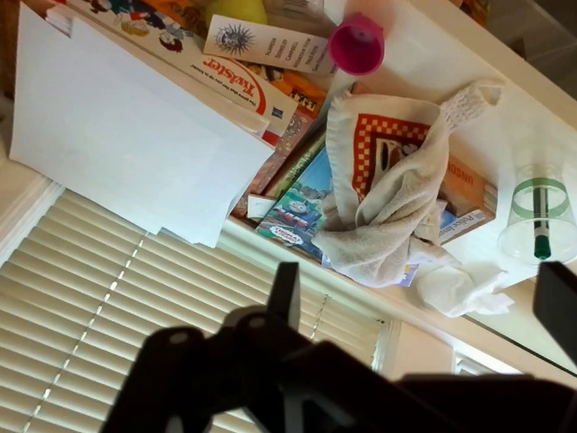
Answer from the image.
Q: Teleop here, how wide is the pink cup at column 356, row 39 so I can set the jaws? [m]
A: about 0.058m
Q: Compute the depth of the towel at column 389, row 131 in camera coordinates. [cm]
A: about 50.0cm
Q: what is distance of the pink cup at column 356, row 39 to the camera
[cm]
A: about 46.1cm
